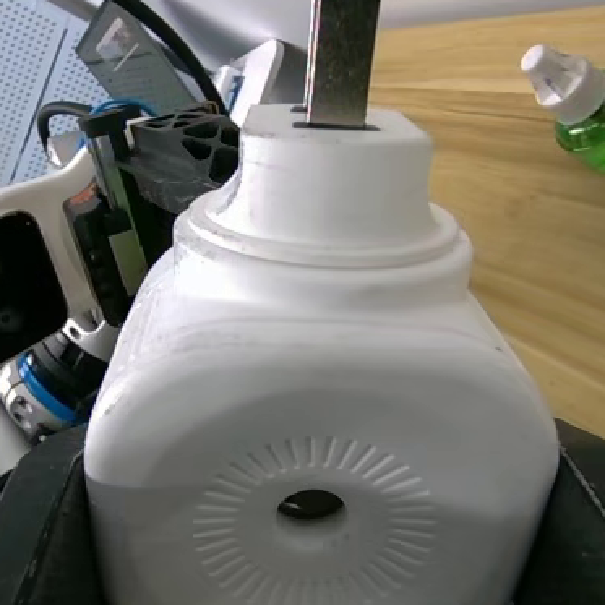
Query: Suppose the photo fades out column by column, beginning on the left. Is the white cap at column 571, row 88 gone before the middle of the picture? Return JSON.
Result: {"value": "no"}
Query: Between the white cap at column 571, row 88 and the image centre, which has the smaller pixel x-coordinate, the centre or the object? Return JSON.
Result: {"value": "the centre"}
